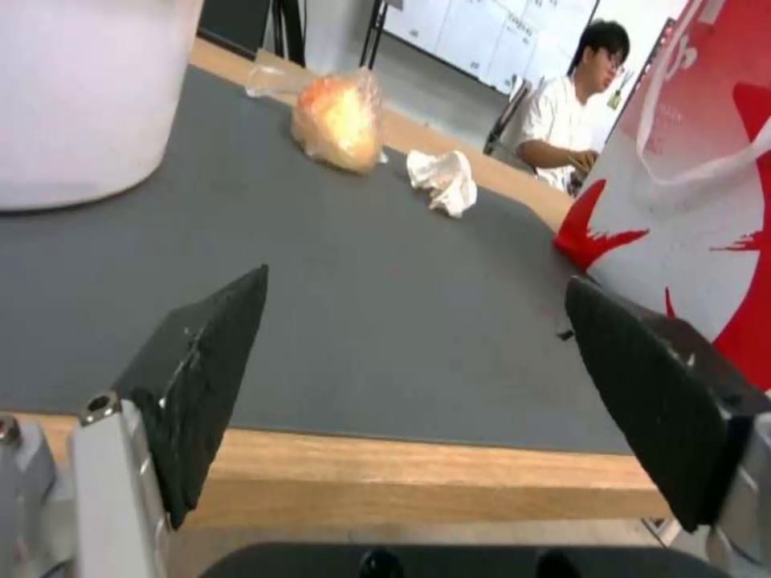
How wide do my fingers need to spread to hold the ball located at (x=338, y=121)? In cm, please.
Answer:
Approx. 8.8 centimeters
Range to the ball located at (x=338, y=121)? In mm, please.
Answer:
Approx. 368 millimeters
